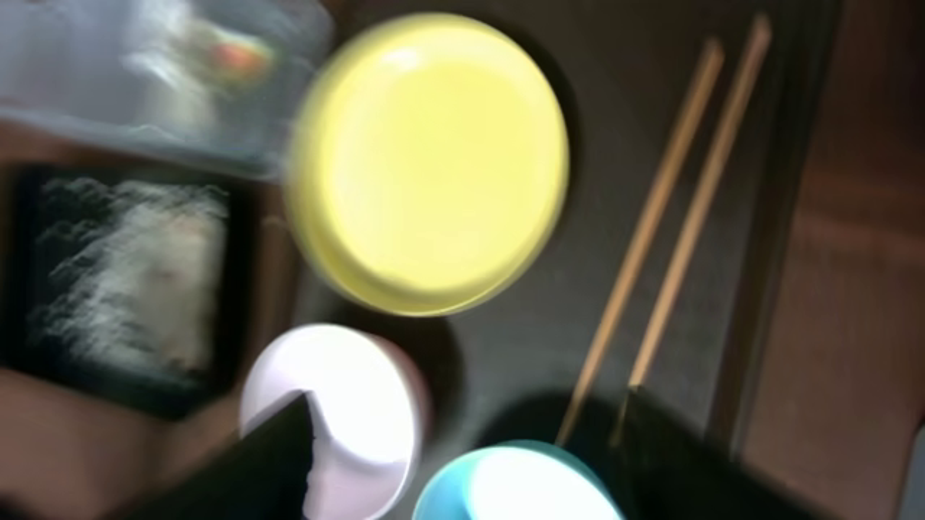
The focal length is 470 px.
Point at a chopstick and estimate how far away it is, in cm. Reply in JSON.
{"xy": [711, 55], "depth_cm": 25.0}
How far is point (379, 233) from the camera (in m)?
0.314
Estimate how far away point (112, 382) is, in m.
0.389
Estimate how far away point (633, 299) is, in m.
0.260
